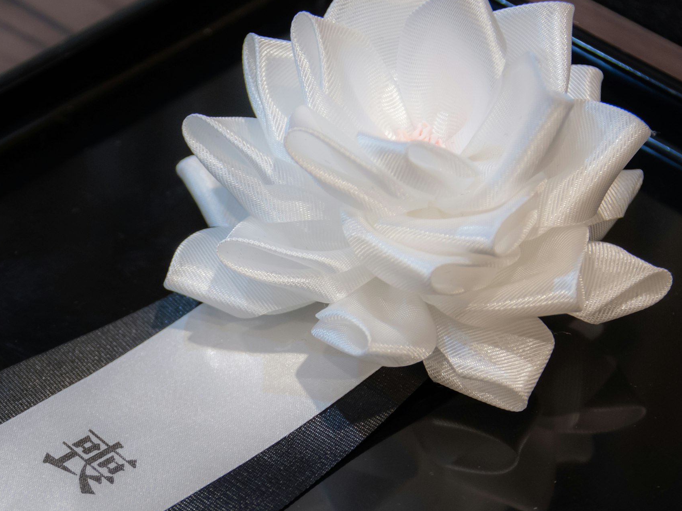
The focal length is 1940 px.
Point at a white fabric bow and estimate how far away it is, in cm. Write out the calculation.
Location: (419, 183)
Endpoints: (188, 142), (669, 276)
Size in pixels = √((669 - 188)² + (276 - 142)²) = 499 px
True size ≈ 8.0 cm
Distance from the camera = focal length · true size / size in pixels = 1940 · 8.0 / 499 = 31.1 cm
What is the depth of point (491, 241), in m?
0.292
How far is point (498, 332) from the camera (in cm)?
31.3
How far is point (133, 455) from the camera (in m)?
0.315
